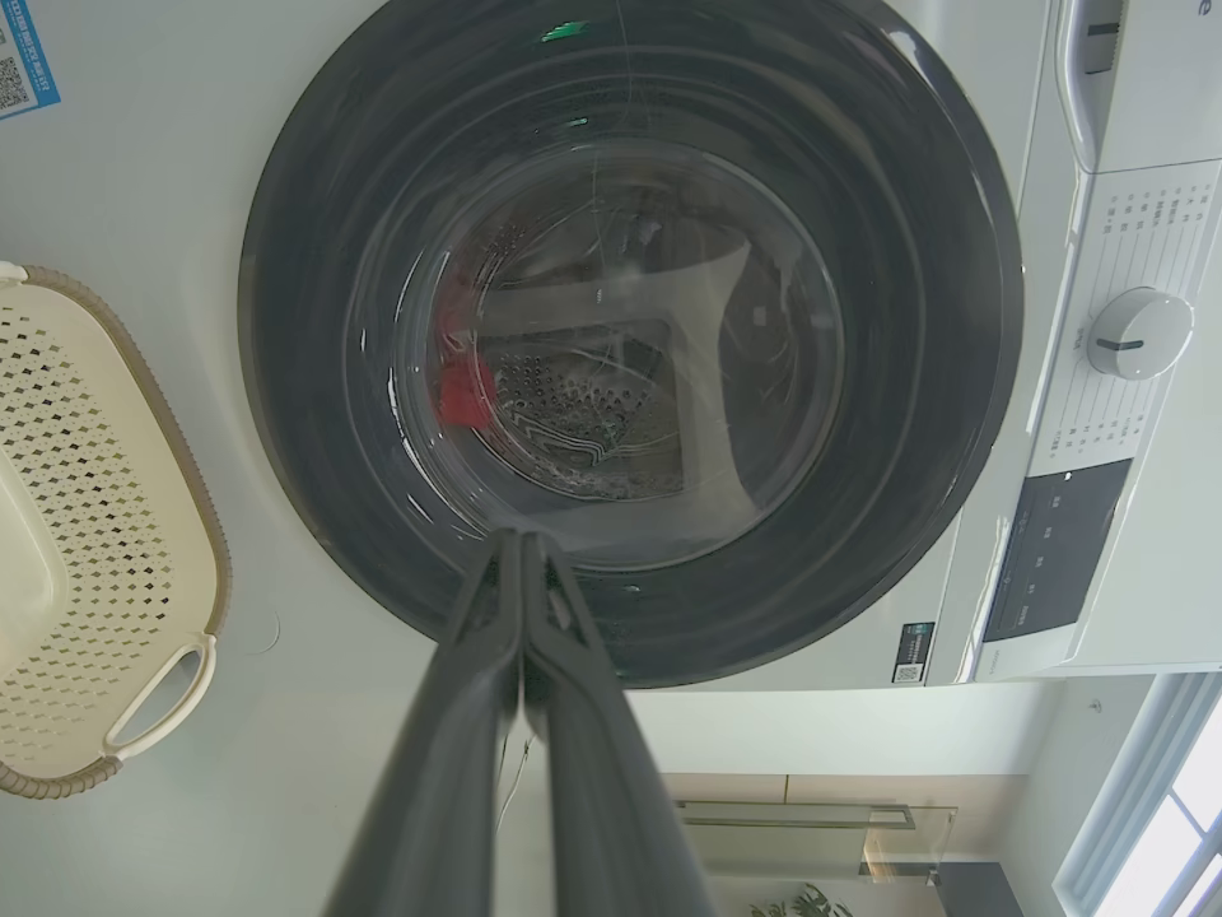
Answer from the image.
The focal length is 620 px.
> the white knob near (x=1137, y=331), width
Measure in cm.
About 5.0 cm.
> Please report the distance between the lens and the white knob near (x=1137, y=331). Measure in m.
About 0.328 m.
